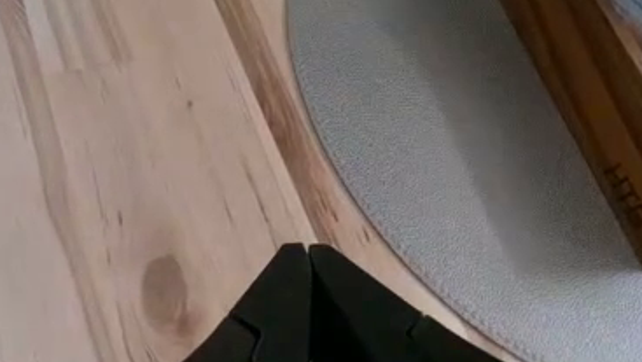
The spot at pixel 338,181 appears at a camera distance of 0.252 m.
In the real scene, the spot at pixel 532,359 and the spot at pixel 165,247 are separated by 0.154 m, point to point.
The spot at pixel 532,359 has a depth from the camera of 0.242 m.
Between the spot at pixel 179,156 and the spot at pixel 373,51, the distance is 0.116 m.
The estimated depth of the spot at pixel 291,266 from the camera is 0.094 m.
